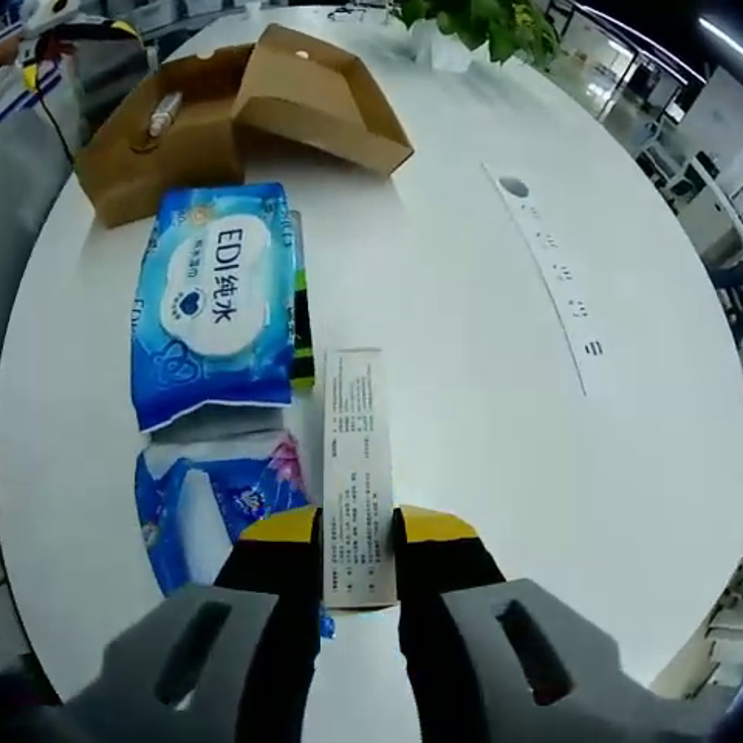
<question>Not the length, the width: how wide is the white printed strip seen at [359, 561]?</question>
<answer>2.7 cm</answer>
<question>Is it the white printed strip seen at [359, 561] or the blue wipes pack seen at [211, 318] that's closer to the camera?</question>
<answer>The white printed strip</answer>
